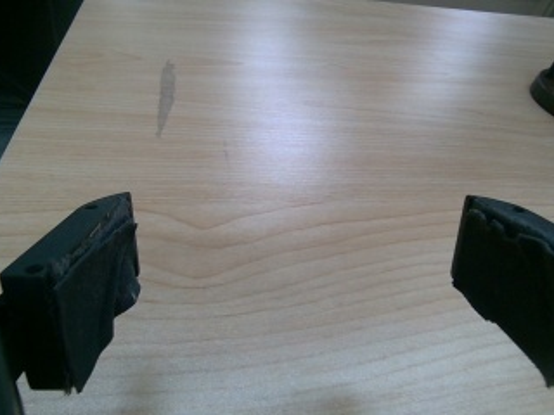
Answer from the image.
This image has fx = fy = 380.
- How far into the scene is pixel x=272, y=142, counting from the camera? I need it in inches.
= 8.3
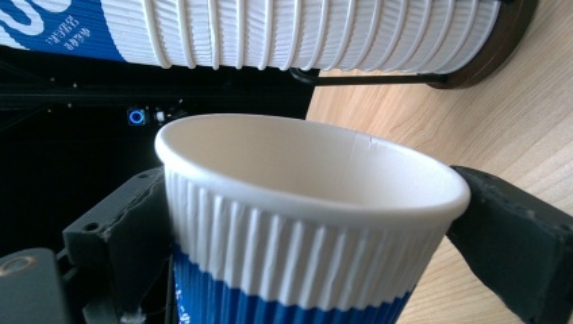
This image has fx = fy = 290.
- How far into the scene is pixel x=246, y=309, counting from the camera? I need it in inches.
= 2.4
